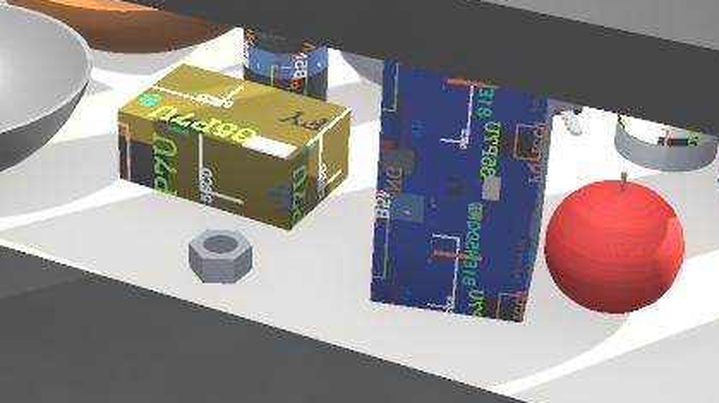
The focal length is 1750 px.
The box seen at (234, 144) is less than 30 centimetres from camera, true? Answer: no
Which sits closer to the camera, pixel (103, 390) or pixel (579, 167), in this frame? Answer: pixel (103, 390)
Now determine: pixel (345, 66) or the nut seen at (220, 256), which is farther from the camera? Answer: pixel (345, 66)
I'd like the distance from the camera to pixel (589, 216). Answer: 77.6 centimetres
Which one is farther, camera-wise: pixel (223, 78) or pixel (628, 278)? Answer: pixel (223, 78)
